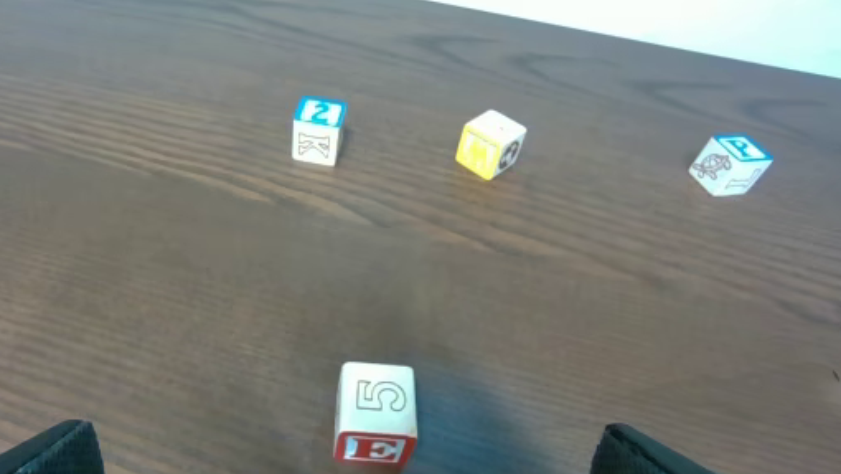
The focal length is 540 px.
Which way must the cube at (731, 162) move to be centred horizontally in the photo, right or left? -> Left.
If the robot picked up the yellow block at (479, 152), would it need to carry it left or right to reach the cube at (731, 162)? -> Right.
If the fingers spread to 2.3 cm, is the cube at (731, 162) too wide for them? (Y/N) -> Y.
